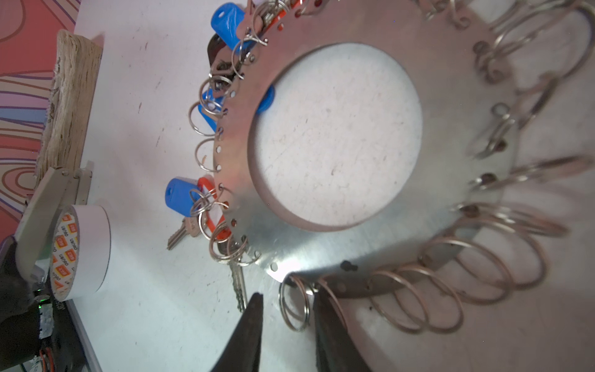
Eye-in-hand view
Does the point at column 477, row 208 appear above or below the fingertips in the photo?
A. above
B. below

A. above

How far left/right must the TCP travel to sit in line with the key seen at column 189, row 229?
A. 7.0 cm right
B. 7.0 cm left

B. 7.0 cm left

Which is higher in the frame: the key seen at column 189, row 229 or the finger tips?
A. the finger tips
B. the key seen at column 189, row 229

B. the key seen at column 189, row 229

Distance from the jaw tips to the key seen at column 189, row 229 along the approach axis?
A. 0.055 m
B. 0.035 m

A. 0.055 m

